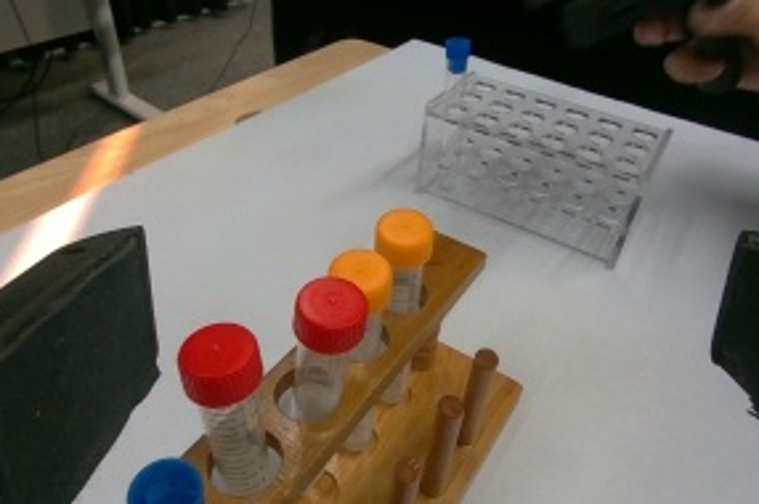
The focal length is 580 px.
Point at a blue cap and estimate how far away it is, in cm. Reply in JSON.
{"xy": [165, 486], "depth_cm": 14.7}
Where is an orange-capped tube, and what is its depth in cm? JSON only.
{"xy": [404, 226], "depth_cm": 20.5}
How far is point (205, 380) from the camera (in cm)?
14.3
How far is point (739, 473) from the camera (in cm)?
27.2
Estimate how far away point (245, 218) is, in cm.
40.9
